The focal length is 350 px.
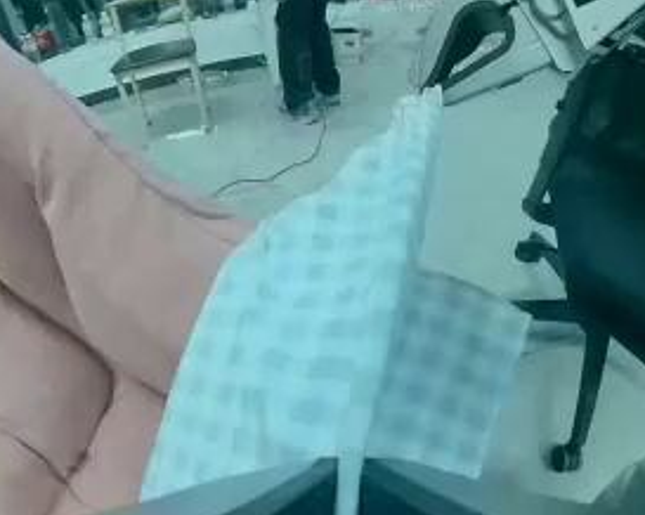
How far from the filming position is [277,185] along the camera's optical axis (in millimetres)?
1380

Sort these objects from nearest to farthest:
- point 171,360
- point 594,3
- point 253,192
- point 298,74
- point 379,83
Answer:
point 594,3 < point 171,360 < point 253,192 < point 298,74 < point 379,83

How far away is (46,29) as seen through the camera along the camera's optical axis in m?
1.935

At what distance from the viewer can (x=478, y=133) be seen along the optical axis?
1652 millimetres

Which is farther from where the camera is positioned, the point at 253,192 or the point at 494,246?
the point at 253,192

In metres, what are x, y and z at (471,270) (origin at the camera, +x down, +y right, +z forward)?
(0.037, 0.455, 1.040)

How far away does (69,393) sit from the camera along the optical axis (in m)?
0.314

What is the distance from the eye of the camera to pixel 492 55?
0.779 feet

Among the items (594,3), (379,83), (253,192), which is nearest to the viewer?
(594,3)

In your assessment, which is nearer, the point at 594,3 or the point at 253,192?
the point at 594,3

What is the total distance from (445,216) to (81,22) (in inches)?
105.49

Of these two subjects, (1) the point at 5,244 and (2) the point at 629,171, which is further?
(2) the point at 629,171

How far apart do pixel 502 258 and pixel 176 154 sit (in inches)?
57.39

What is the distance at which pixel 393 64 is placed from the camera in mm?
2246

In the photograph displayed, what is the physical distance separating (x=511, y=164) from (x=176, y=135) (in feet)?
5.358

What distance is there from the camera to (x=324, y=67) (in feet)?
5.786

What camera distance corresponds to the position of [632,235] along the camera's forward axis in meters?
0.466

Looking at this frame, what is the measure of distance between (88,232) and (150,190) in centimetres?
6.1

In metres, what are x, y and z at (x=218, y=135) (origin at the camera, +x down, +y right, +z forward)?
(-0.606, -0.515, 1.705)

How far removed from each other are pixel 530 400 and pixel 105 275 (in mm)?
875

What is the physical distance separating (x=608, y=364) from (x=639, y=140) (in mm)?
576

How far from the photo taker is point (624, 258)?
0.433 metres

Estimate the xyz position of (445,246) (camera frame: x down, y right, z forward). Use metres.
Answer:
(-0.037, 0.398, 1.119)
